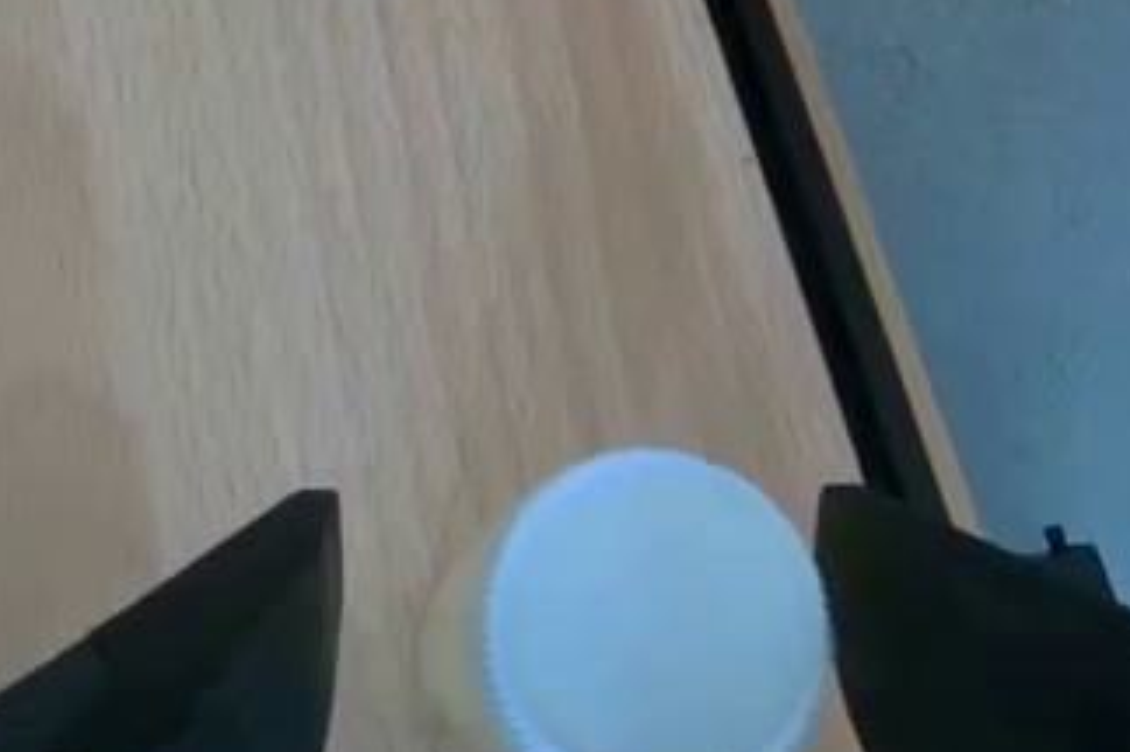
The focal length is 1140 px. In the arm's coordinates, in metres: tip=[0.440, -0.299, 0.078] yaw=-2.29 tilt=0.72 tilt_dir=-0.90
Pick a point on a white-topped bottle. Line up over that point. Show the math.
White-topped bottle: at (648, 634)
Spot straight below the gripper: (590, 546)
Gap right in the image: about -0.002 m
Gap up in the image: about -0.011 m
Image right, in the arm's axes = (cos(yaw), sin(yaw)) = (cos(-2.29), sin(-2.29)) = (-0.659, -0.752)
Image up, in the arm's axes = (-sin(yaw), cos(yaw)) = (0.752, -0.659)
Move = gap right * image right + gap up * image up = -0.002 * (-0.659, -0.752) + (-0.011) * (0.752, -0.659) = (-0.007, 0.009) m
Target = tip + move = (0.440, -0.299) + (-0.007, 0.009) = (0.433, -0.290) m
Distance to move = sqrt((-0.007)^2 + 0.009^2) = 0.011 m
Lined up already (within 0.02 m)? 0.011 < 0.02, so yes
